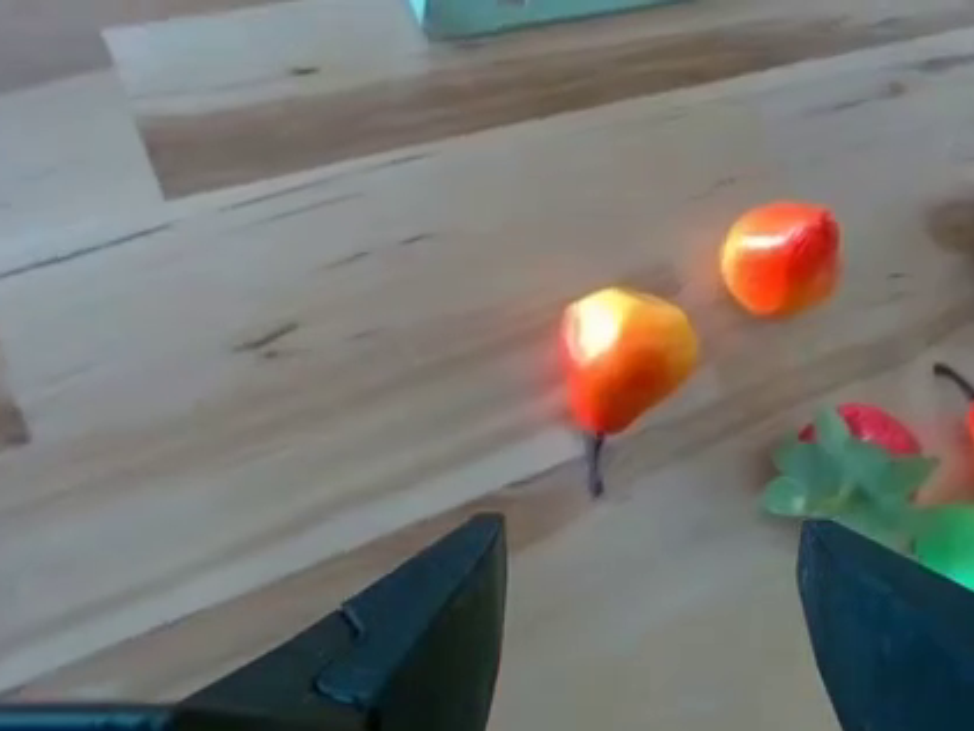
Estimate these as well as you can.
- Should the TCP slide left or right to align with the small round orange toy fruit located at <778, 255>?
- I'd say right.
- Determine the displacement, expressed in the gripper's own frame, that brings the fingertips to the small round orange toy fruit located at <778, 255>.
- The gripper should go 3.9 cm to the right, 3.1 cm up and 9.4 cm forward.
